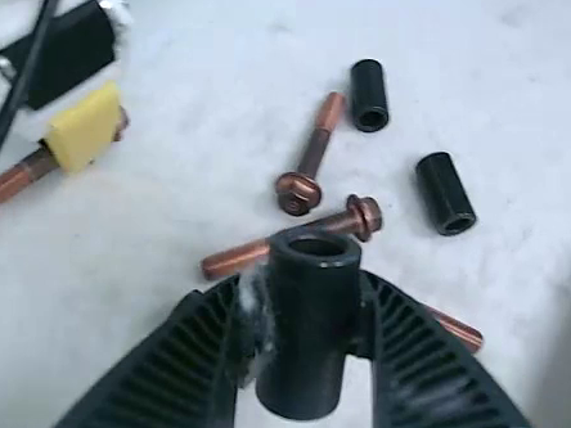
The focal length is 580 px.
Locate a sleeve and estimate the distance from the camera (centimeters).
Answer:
(314, 271), 11.7 centimeters

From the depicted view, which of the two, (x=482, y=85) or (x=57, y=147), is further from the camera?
(x=482, y=85)

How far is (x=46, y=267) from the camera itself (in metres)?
0.225

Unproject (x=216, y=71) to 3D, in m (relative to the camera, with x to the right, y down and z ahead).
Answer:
(-0.035, -0.073, 0.297)

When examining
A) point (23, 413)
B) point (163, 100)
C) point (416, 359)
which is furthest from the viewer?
point (163, 100)

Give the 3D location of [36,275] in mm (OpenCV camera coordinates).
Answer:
(-91, 23, 223)

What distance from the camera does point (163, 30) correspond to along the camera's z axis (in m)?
0.308

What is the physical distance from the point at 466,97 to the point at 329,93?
0.259 ft

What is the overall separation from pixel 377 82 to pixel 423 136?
0.037 m

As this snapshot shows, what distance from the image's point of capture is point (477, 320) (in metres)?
0.237

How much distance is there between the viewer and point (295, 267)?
0.118m

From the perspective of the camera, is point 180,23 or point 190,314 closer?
point 190,314

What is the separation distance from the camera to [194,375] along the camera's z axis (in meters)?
0.098

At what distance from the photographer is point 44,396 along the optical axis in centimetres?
20.1

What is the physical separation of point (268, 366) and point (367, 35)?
9.89 inches

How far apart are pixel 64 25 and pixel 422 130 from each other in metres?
0.187

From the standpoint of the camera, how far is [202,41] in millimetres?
307

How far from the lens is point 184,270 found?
9.16 inches
